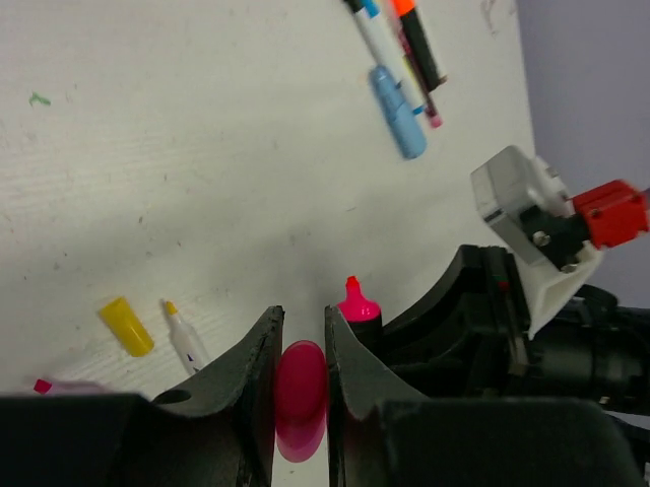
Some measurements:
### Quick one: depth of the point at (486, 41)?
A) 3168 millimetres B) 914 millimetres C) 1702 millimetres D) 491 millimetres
D)

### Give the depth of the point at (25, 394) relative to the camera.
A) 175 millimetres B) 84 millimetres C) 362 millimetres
A)

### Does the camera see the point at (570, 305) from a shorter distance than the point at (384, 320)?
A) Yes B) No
A)

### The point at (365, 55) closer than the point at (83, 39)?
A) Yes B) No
B)

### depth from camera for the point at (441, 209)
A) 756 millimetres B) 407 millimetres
B)

